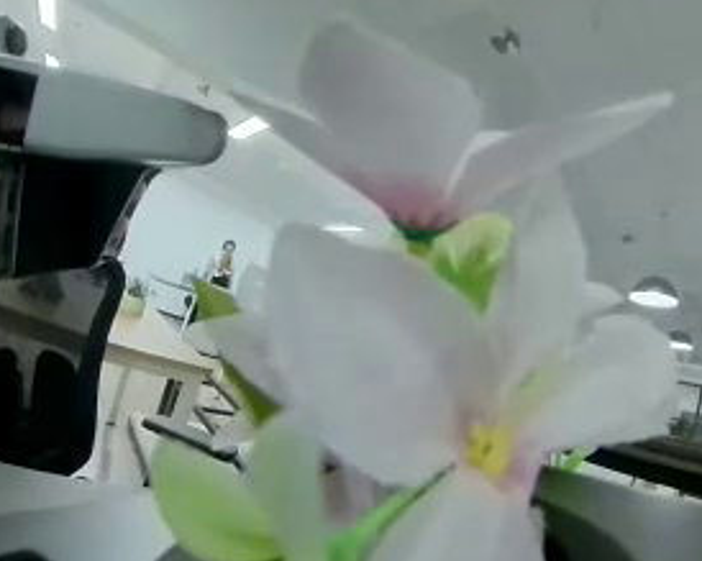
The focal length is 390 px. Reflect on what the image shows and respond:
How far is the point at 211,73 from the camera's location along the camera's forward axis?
89.93 inches

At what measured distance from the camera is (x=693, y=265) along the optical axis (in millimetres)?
4013

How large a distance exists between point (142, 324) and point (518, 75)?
3.222 metres

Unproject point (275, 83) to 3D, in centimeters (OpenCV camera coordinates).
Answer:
(-54.8, -135.6, 247.9)

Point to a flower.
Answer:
(462,377)

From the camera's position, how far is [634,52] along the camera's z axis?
2.071 metres

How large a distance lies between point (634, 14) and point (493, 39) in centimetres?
111.6

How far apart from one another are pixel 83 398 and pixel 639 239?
5391 mm

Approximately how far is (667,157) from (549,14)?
1824mm

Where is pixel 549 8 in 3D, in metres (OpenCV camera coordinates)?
(1.345, -1.894, 2.091)

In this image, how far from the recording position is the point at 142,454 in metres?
1.814

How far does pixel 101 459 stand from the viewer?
70.76 inches

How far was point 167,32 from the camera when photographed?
2.086 m

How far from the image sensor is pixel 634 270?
479.5 cm

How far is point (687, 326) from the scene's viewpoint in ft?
15.780
